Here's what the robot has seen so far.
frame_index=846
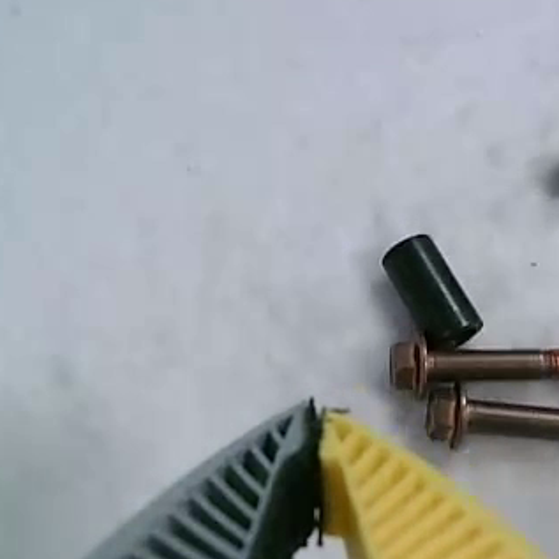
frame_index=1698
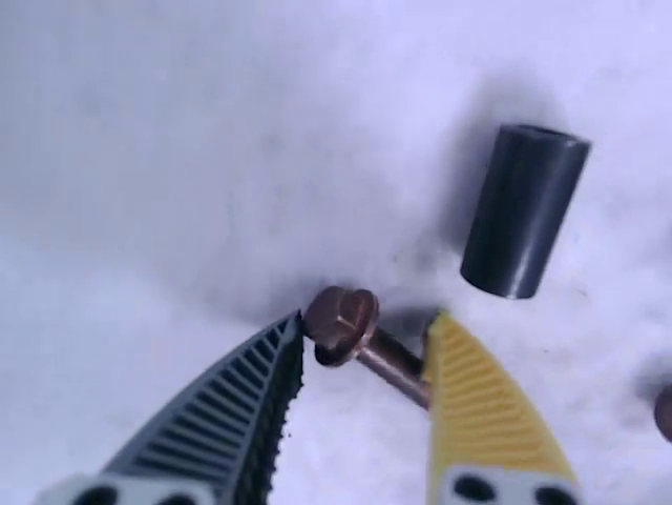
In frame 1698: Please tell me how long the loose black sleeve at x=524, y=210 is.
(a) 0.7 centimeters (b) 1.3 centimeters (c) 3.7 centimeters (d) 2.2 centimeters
c
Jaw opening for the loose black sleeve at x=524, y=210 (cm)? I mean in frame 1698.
1.8 centimeters
